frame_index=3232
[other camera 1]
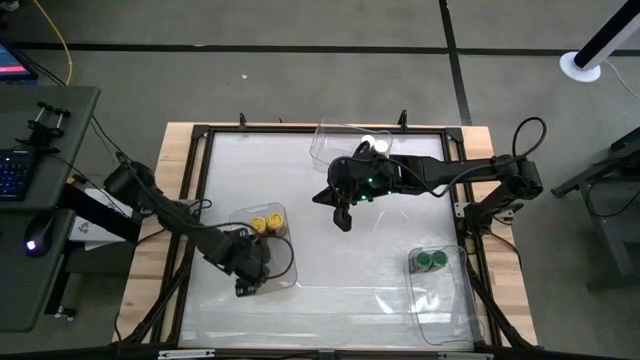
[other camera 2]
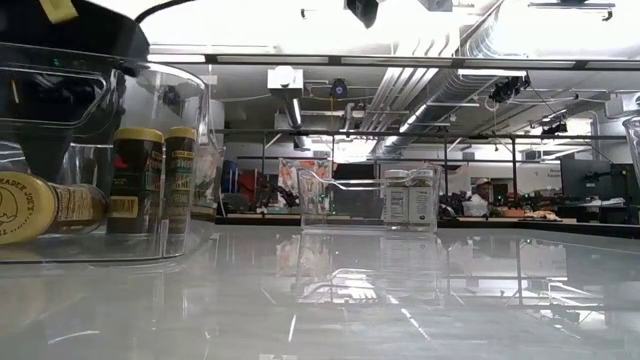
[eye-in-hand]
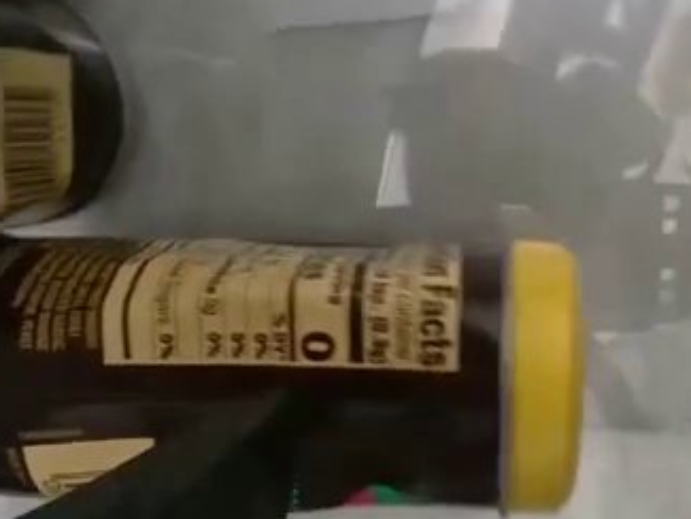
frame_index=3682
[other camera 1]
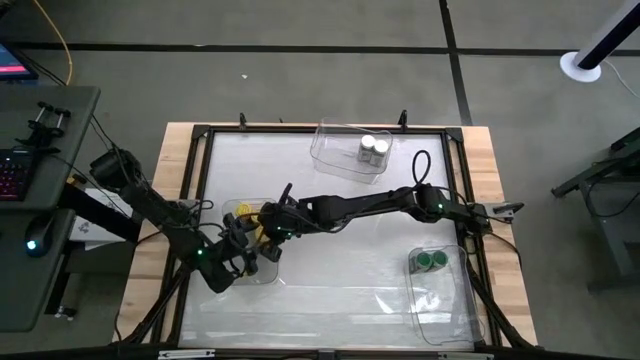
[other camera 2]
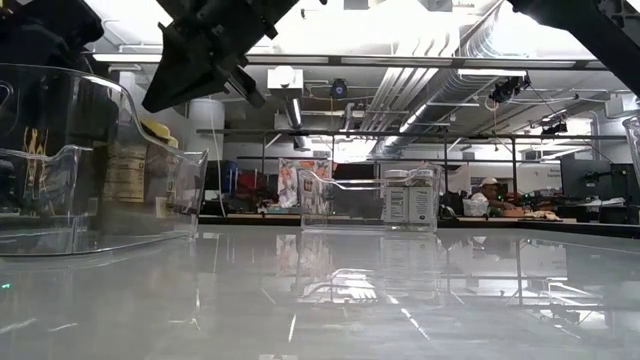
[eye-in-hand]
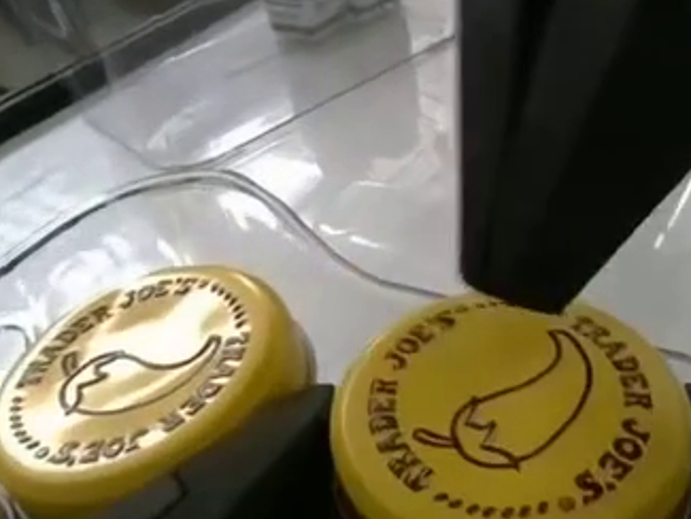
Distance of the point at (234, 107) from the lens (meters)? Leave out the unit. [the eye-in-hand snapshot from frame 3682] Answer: 0.447
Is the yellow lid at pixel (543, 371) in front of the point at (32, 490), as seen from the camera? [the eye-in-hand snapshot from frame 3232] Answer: Yes.
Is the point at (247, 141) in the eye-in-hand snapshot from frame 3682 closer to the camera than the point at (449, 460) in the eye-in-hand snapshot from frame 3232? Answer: No.
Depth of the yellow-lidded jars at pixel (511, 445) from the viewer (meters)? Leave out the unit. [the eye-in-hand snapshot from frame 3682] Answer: 0.084
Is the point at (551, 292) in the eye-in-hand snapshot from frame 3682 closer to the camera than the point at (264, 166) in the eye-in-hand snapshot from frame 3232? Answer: Yes.
